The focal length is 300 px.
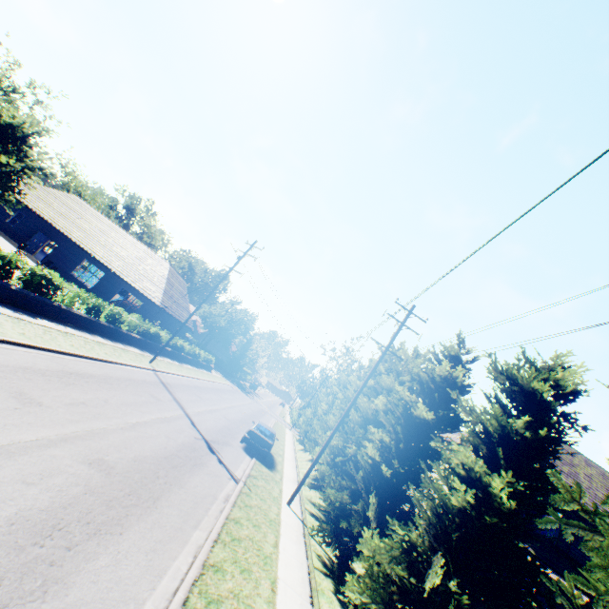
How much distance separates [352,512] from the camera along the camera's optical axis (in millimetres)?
11492

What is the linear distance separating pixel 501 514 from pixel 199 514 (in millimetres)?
7522

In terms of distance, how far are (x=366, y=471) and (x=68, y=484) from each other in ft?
33.8

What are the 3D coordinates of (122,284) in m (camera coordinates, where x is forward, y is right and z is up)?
(29.33, -17.55, 1.88)

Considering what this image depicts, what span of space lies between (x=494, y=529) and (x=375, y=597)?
294 centimetres

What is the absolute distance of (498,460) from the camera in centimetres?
722

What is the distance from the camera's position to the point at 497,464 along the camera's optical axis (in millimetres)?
7492

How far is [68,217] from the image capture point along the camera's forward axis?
32.9m

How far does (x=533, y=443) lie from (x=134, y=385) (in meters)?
15.7

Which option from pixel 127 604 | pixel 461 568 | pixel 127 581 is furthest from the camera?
pixel 461 568

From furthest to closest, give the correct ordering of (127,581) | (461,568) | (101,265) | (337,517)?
(101,265)
(337,517)
(461,568)
(127,581)

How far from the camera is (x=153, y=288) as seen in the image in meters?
30.3

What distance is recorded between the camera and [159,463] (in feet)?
31.2

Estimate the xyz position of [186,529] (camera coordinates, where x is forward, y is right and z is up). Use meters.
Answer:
(7.50, -2.90, -5.55)

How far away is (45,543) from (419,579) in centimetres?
730

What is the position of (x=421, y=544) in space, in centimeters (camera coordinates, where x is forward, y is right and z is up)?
(679, 260, -536)

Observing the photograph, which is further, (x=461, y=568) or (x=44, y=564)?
(x=461, y=568)

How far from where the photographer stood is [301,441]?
3272 centimetres

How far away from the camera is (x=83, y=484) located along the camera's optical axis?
6.43 meters

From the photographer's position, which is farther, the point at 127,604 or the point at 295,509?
the point at 295,509

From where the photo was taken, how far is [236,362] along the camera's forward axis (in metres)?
65.6

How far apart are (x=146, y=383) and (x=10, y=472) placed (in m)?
11.6
